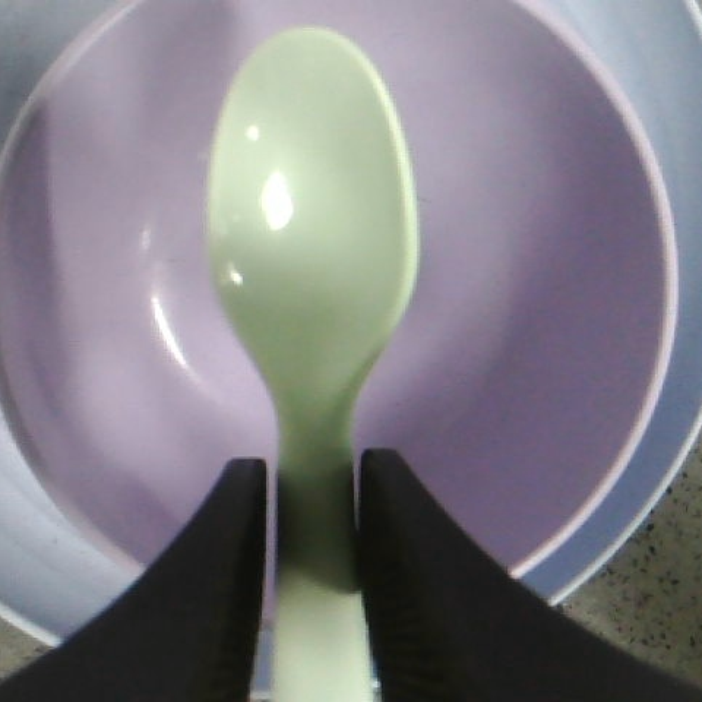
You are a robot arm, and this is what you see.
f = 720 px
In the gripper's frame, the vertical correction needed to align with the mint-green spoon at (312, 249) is 39 millimeters up.
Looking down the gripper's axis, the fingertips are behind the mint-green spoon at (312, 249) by 14 millimeters.
